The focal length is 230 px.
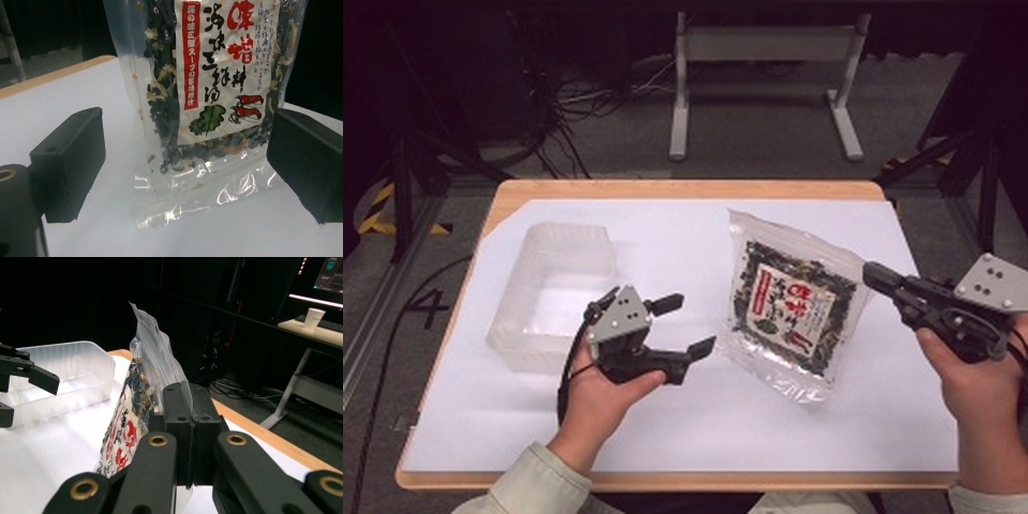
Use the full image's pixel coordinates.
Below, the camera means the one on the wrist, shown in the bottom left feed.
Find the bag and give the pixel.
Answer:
[144, 374]

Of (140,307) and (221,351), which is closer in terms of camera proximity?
(140,307)

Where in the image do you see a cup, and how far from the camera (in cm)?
(314,316), 119.4 cm

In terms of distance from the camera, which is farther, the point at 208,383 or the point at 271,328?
the point at 208,383

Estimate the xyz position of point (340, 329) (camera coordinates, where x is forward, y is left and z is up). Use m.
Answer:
(1.298, -0.923, 0.308)

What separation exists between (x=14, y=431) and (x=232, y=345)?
2083 mm

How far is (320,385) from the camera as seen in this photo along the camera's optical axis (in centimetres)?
160.3

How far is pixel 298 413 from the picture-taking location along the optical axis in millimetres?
1962

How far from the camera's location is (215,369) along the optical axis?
219.3 cm

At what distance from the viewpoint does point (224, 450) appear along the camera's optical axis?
66mm

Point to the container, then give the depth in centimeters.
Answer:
(69, 374), 55.7 centimeters

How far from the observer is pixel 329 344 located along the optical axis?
3.241 feet

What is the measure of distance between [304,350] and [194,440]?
223.2 centimetres

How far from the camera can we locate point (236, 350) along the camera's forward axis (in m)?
2.237

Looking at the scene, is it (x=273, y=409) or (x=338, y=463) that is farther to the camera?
(x=273, y=409)

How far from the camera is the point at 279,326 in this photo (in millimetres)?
1103

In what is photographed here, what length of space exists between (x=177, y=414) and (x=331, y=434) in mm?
2125

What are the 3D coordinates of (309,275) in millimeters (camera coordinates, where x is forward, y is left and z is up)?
(1430, -834, 666)

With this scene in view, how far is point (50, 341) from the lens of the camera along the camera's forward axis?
4.288 ft

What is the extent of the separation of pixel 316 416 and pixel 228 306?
118.5 cm
